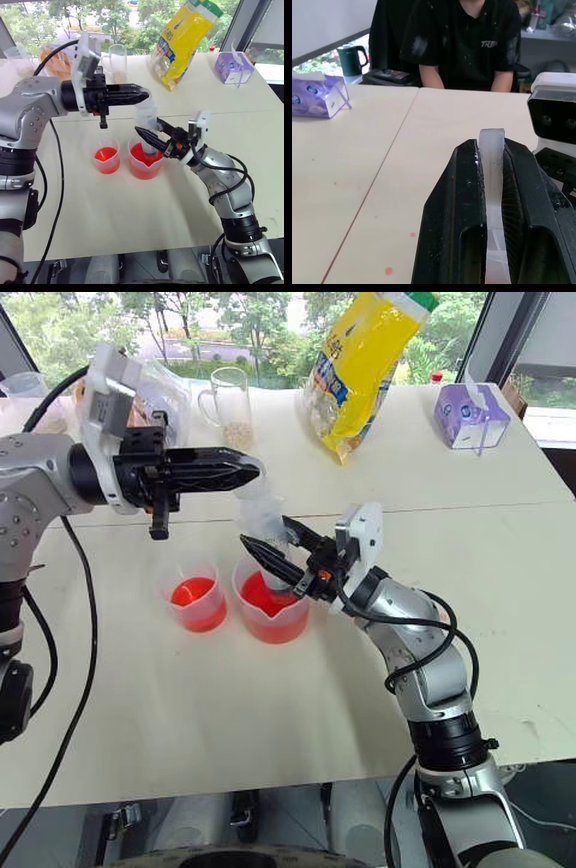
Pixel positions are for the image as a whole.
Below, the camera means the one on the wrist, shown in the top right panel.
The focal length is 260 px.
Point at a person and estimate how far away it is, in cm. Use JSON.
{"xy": [465, 28], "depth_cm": 88.3}
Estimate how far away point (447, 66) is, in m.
0.934
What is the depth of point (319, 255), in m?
0.287
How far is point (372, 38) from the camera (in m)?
1.098
